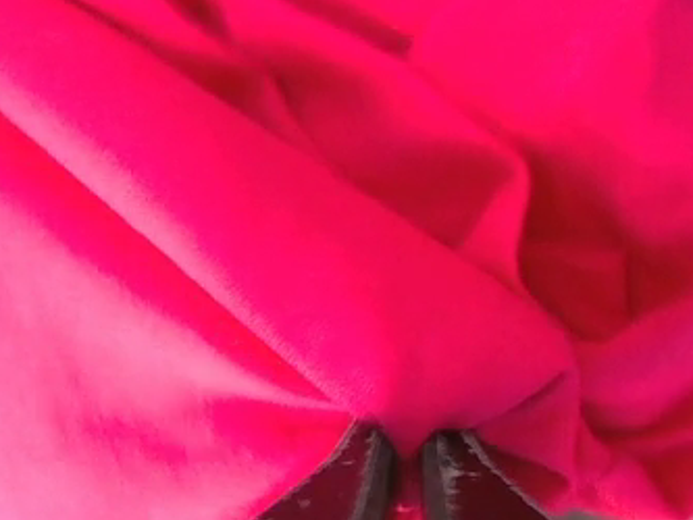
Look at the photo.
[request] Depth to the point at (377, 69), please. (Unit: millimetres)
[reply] 145
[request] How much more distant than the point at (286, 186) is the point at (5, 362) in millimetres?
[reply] 49
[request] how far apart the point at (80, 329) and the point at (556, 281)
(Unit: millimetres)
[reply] 95
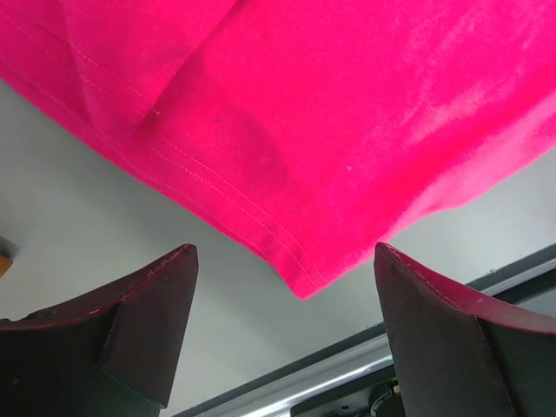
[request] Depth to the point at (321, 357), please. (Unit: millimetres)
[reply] 256
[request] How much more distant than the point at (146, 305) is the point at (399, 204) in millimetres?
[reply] 76
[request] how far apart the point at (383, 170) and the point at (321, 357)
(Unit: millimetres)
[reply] 159
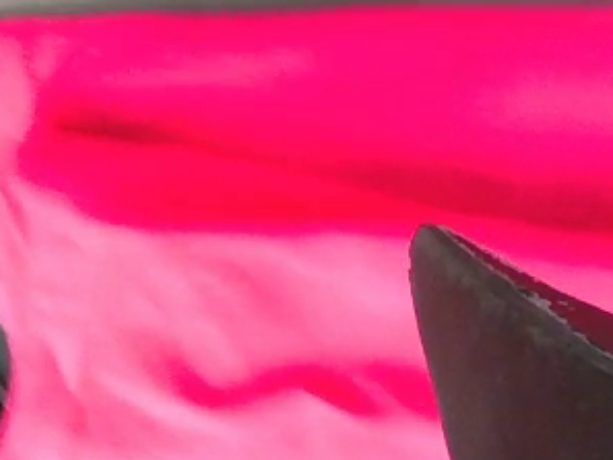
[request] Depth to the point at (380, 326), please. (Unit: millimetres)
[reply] 219
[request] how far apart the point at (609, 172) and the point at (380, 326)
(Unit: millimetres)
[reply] 67
